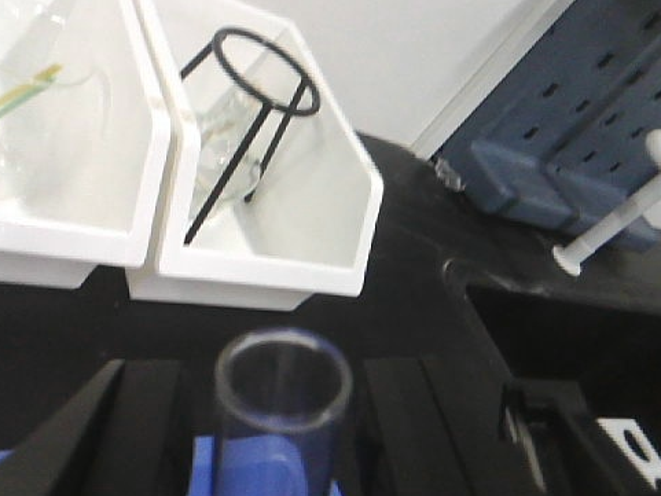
Question: Could you estimate how far the spot at pixel x=237, y=426 is from the camera? I need it in centimeters. Number only.
Answer: 9.7

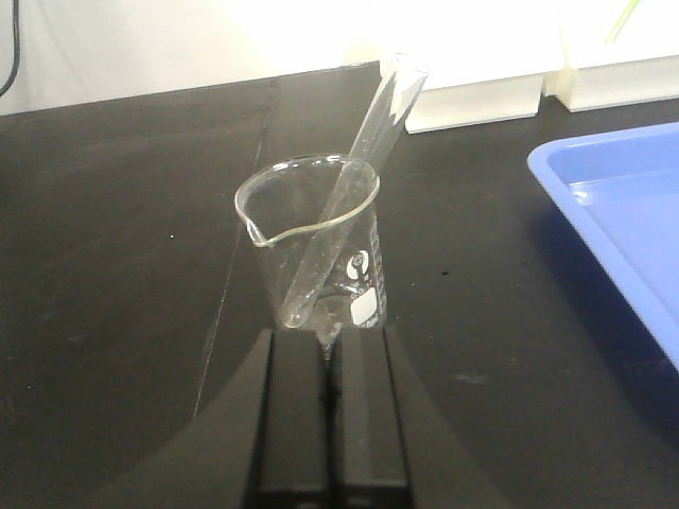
Question: Could you estimate how far the spot at pixel x=228, y=273 is from the camera? I need it in centimeters. Number only.
Answer: 38.8

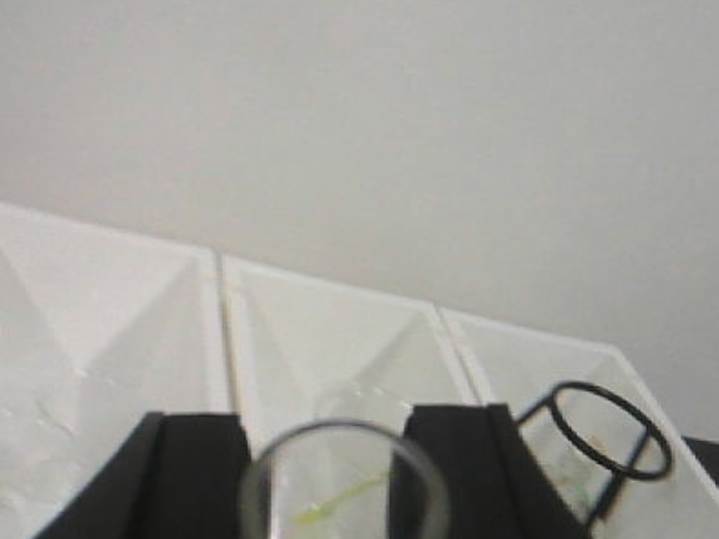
Question: Could you estimate how far the spot at pixel x=698, y=59 is from the camera? I need it in centimeters. Number only.
Answer: 62.6

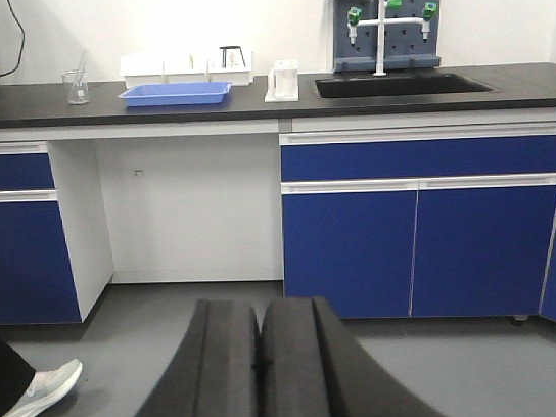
Question: Could you estimate how far the spot at pixel x=447, y=1 is from the camera? I need it in centimeters. Number only.
Answer: 195.4

